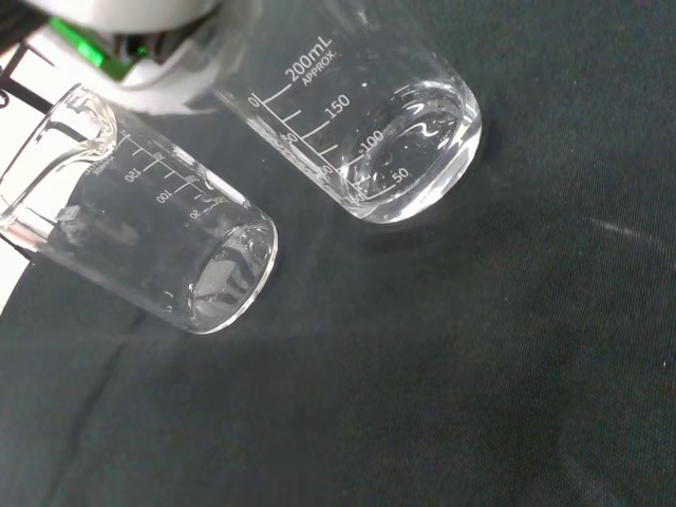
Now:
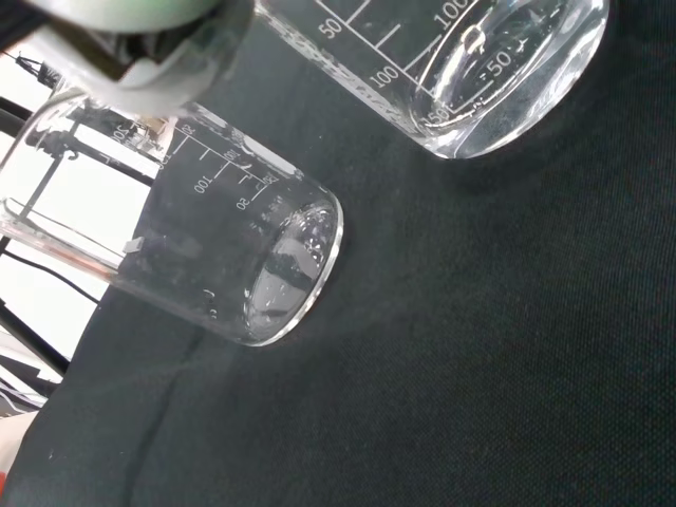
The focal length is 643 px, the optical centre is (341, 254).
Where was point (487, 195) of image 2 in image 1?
[383, 256]
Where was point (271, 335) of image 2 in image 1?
[212, 327]
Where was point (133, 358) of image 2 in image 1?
[75, 322]
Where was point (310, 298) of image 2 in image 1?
[246, 302]
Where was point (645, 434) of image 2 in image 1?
[448, 434]
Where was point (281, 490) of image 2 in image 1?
[215, 447]
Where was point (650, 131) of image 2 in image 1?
[485, 241]
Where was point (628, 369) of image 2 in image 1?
[446, 394]
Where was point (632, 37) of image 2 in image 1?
[488, 167]
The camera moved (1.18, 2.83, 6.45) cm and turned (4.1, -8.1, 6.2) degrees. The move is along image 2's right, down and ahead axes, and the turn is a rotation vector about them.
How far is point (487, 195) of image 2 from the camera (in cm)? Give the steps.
Same point in image 1: (383, 256)
Lens distortion: small
Corrected for the turn = (383, 256) rotated by (-4.1, 8.1, -6.2) degrees = (478, 293)
Shift in y = 293 - 195 = 98 px
Pixels from centre = 293 - 254 = 39 px
Depth = (focal length * move down - pixels from centre * move ahead) / shift = (643 * 2.83 - 39 * 6.45) / 98 = (1819.69 - 251.55) / 98 = 1568.14 / 98 = 16.0 cm
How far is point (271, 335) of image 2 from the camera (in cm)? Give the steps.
Same point in image 1: (212, 327)
Lens distortion: small
Corrected for the turn = (212, 327) rotated by (-4.1, 8.1, -6.2) degrees = (315, 381)
Shift in y = 381 - 335 = 46 px
Pixels from centre = 381 - 254 = 127 px
Depth = (focal length * move down - pixels from centre * move ahead) / shift = (643 * 2.83 - 127 * 6.45) / 46 = (1819.69 - 819.15) / 46 = 1000.54 / 46 = 21.8 cm
